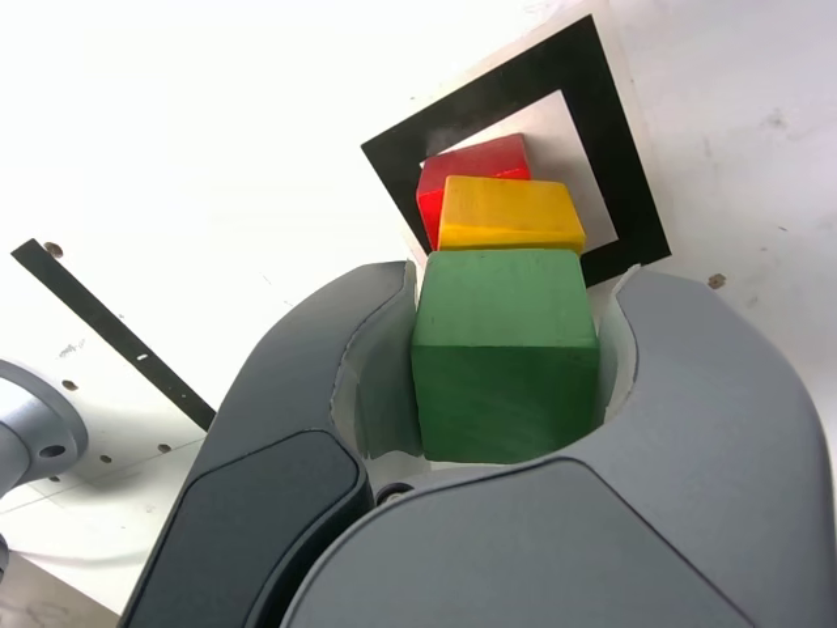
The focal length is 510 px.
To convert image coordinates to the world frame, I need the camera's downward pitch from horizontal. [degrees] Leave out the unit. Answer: 55
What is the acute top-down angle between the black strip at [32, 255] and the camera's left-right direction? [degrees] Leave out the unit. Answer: 59
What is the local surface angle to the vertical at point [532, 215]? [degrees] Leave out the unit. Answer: 2
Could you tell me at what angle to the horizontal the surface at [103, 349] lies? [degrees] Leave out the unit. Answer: 0
